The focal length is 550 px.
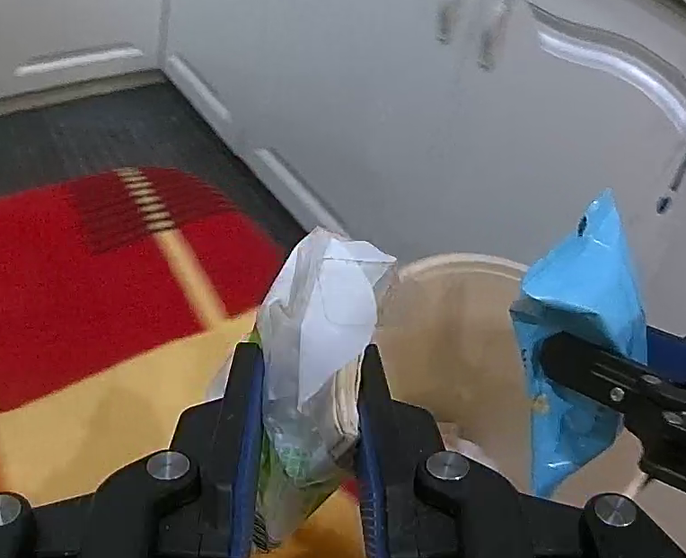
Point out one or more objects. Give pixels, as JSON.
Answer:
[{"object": "clear wrapper", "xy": [312, 362]}]

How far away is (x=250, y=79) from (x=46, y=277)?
863mm

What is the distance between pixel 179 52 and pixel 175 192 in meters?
1.086

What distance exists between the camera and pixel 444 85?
0.689 meters

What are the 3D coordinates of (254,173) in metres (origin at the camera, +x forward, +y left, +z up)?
(1.225, 0.199, 0.237)

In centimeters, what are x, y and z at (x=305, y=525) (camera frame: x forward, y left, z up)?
(22.8, 1.5, -10.9)

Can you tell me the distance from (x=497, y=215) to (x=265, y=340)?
24.39 inches

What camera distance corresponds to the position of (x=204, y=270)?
316mm

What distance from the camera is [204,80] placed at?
1.209 m

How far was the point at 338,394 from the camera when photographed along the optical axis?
11.7 cm

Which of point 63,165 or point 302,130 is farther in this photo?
point 63,165

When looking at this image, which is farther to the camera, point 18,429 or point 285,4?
point 285,4

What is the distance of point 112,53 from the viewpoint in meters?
1.244

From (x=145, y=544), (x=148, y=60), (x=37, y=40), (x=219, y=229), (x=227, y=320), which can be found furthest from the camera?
(x=148, y=60)

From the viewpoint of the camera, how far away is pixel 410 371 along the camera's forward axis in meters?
0.575

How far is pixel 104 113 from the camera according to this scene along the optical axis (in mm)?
1259

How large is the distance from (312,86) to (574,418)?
2.662 ft

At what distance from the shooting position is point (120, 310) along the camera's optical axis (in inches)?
11.08
